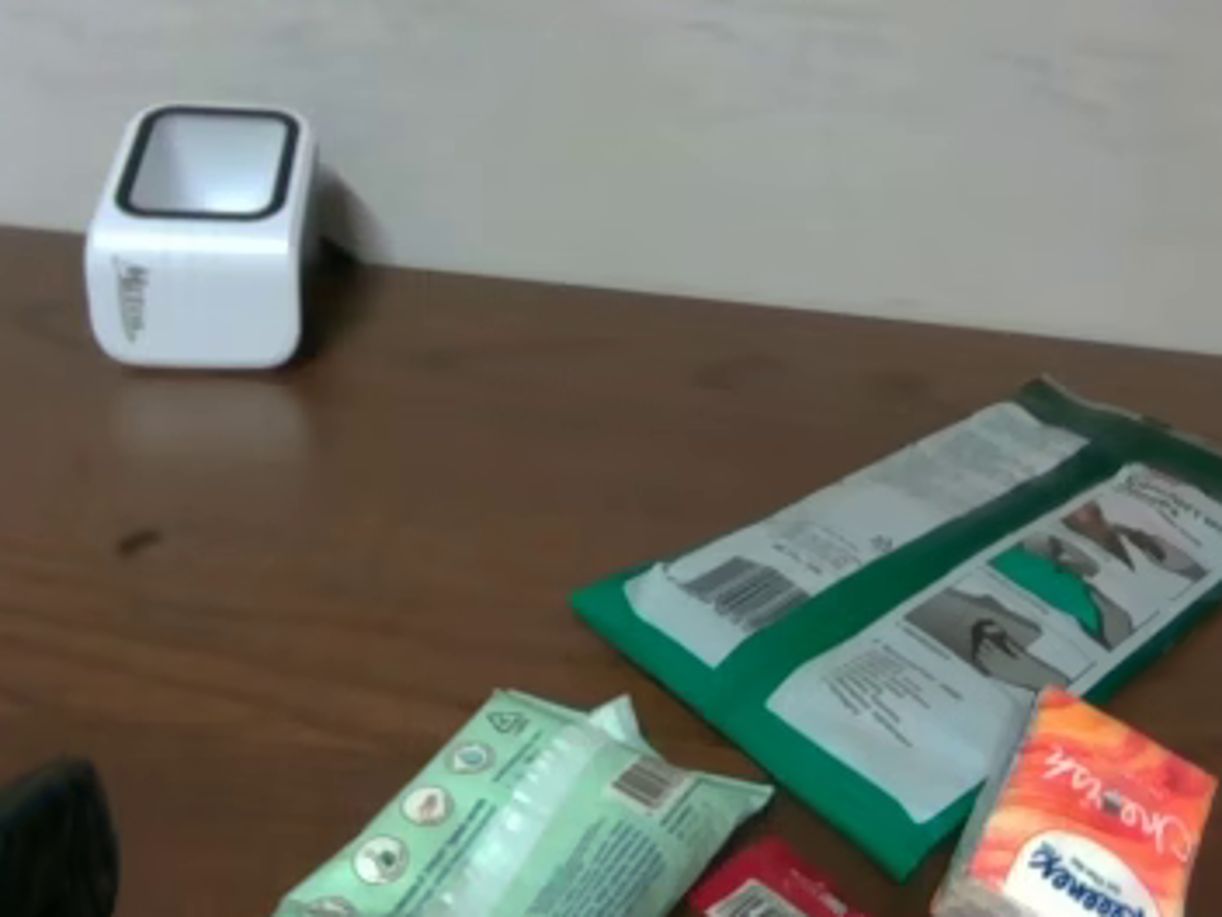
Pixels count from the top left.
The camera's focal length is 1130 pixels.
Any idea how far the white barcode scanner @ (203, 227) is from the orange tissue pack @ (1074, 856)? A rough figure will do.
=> About 41 centimetres
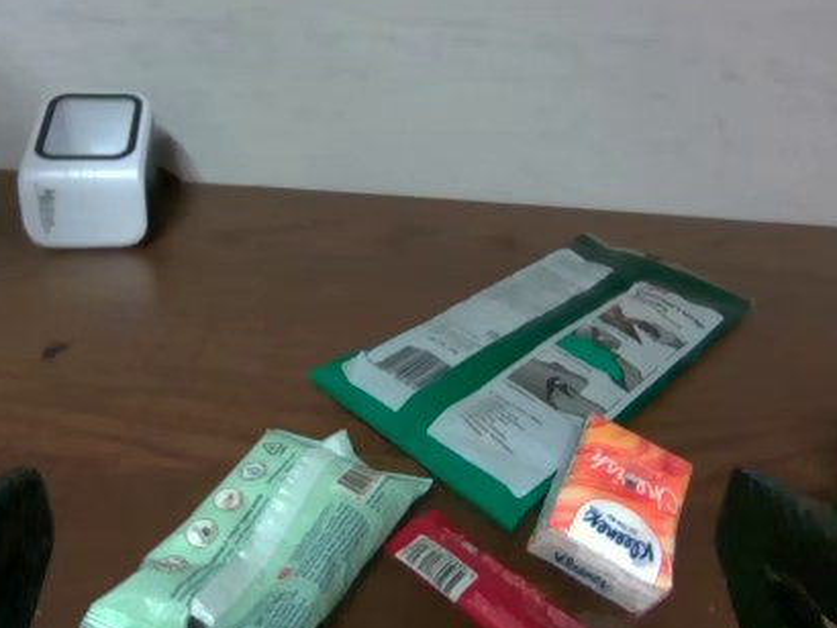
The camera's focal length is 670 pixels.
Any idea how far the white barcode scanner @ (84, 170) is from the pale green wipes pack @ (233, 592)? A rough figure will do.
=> About 34 centimetres
